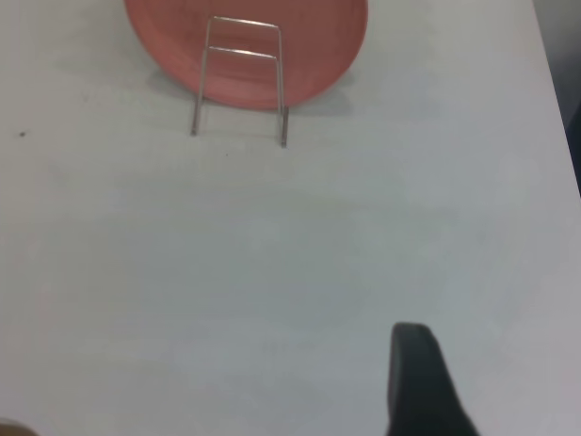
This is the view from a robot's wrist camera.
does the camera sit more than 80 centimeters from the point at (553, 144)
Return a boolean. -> false
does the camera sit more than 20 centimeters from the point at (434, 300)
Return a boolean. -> true
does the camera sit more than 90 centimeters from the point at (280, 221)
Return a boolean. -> false
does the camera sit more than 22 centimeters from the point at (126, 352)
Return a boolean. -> true
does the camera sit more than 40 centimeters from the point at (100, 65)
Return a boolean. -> true
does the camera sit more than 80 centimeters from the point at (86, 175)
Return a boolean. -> false
